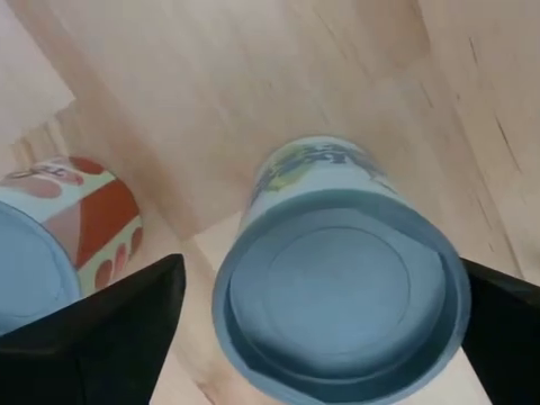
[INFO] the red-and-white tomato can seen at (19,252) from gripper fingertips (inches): 4
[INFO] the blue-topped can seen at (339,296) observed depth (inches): 4
